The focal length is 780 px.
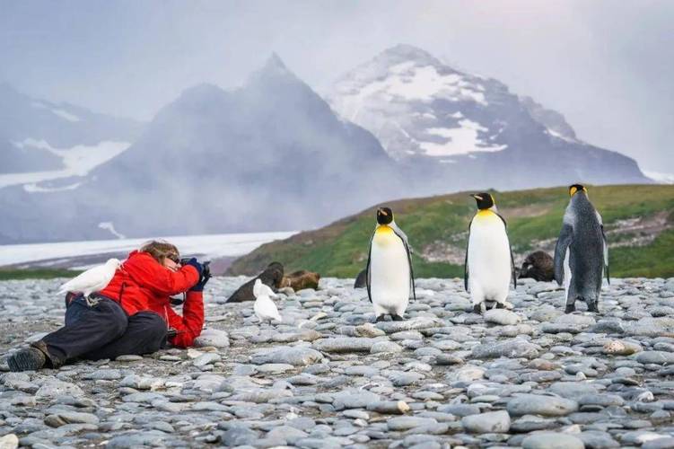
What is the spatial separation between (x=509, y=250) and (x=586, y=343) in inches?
94.4

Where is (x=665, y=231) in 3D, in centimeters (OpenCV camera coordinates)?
(879, 18, 2078)

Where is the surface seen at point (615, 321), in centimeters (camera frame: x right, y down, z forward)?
(215, 75, 600)

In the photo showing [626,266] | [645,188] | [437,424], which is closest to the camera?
[437,424]

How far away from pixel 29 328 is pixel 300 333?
3.55 metres

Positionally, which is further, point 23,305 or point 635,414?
point 23,305

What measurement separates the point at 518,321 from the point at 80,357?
360 cm

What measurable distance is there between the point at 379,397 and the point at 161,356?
251 cm

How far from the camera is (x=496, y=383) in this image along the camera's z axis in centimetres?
429

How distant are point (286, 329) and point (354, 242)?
18655 millimetres

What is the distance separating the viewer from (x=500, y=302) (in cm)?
763

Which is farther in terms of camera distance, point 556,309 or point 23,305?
point 23,305

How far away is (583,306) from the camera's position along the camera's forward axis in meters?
7.75

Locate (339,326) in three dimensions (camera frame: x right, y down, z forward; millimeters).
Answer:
(25, 938, 7148)

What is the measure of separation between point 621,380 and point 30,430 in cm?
307

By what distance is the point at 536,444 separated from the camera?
3.06 metres

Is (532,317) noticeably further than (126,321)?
Yes

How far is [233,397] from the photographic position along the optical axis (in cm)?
443

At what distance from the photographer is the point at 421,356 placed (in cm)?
541

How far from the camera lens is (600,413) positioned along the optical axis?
3574 millimetres

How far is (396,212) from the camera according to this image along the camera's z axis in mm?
34375

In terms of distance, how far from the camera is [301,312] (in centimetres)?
846

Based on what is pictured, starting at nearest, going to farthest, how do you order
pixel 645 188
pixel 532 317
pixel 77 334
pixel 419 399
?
pixel 419 399 < pixel 77 334 < pixel 532 317 < pixel 645 188
